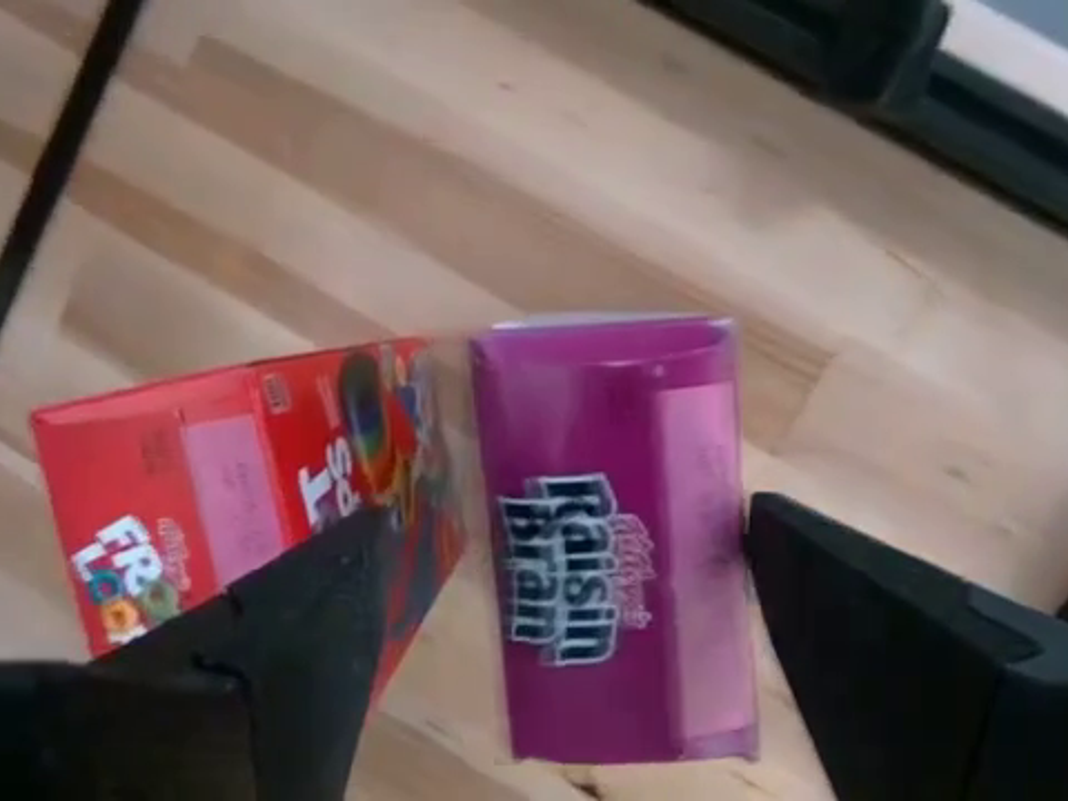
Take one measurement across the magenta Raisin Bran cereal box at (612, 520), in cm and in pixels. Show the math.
Real size ≈ 7.1 cm
Edge pixels: (602, 319), (626, 761)
Apparent size = √((626 − 602)² + (761 − 319)²) = 443 px
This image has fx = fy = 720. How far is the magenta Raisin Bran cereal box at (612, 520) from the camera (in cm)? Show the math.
Depth = focal length × real size / apparent size = 720 × 7.1 / 443 = 11.5 cm
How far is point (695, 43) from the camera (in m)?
0.22
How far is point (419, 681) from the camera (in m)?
0.25
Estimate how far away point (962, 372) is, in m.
0.22
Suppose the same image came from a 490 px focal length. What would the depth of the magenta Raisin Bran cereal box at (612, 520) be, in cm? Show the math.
Depth = focal length × real size / apparent size = 490 × 7.1 / 443 = 7.9 cm
